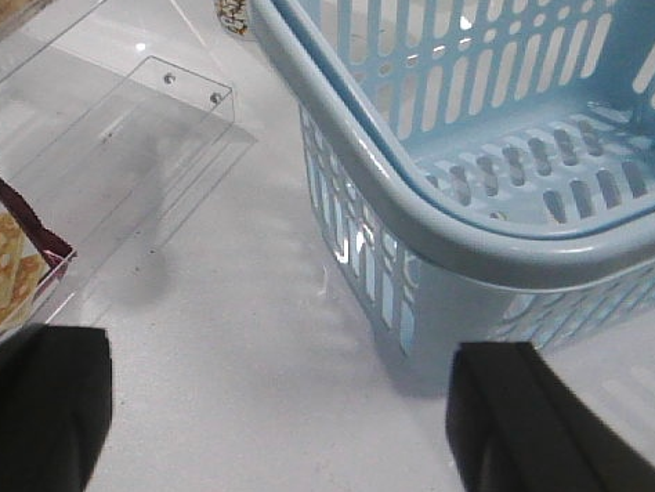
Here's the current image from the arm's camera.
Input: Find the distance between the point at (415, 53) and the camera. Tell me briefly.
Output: The estimated depth of the point at (415, 53) from the camera is 16.6 inches.
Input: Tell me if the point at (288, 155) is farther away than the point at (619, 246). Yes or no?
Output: Yes.
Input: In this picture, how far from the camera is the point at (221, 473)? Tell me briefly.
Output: The camera is separated from the point at (221, 473) by 14.2 inches.
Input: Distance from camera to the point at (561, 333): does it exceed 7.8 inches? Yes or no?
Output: Yes.
